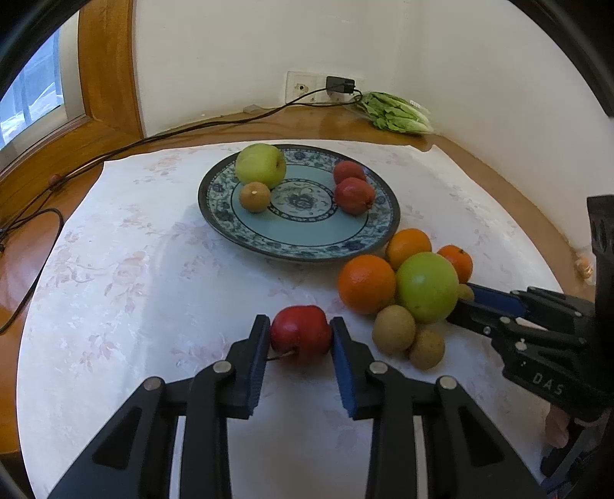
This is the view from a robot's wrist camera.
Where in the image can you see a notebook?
not found
Which is nearer to the camera, would you say: the green apple located at [261, 165] or point [458, 420]?
point [458, 420]
At which pixel can you see a small red fruit, and how far away, in millimetres?
[301, 334], 102 mm
Do you have the brown fruit in sight?
yes
